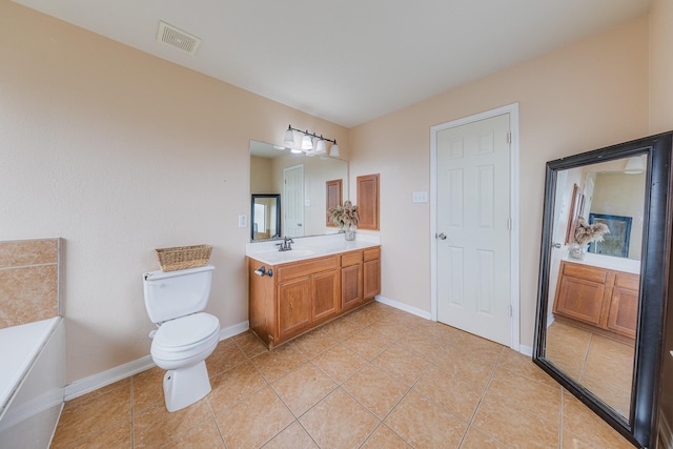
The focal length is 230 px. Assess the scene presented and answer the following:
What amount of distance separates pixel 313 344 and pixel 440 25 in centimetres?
264

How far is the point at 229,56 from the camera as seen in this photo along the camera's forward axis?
1.80m

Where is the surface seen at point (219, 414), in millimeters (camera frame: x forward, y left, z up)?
(1373, 704, -1142)

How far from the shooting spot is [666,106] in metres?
1.25

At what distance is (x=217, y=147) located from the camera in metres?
2.09

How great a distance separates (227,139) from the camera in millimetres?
2146

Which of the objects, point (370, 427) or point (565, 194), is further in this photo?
point (565, 194)

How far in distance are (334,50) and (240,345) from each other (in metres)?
2.59

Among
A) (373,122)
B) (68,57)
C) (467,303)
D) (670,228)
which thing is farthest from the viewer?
(373,122)

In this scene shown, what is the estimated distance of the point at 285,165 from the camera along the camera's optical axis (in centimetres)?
262

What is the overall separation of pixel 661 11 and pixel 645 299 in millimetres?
1595

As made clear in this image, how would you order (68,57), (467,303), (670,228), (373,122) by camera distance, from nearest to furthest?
(670,228) → (68,57) → (467,303) → (373,122)

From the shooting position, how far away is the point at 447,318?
7.88ft

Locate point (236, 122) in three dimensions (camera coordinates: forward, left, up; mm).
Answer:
(2199, 966, 981)

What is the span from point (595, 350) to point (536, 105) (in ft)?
5.87

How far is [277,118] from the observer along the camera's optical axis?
2.48 metres

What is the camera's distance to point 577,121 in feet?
5.48

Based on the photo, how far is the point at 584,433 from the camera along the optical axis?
1.23m

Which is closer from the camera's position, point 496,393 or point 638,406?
point 638,406

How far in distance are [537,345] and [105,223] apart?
10.9 feet

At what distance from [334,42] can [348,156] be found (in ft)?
5.52

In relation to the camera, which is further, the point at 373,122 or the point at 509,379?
the point at 373,122

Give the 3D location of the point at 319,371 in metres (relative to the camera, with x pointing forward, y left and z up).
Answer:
(1.73, 0.13, -1.12)
